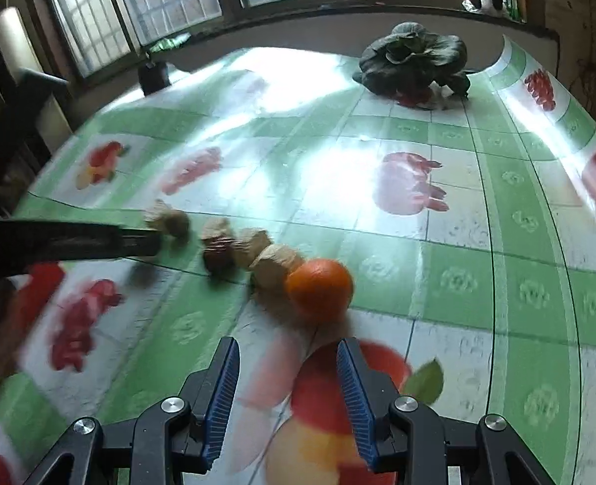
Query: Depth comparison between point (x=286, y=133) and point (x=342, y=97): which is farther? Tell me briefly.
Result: point (x=342, y=97)
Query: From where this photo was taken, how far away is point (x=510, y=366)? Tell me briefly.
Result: 11.9 cm, roughly.
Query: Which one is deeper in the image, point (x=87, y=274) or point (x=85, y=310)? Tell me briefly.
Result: Point (x=87, y=274), by depth.
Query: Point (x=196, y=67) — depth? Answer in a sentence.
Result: I'd estimate 124.7 cm.
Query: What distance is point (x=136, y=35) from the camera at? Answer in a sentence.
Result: It's roughly 126.1 cm from the lens.
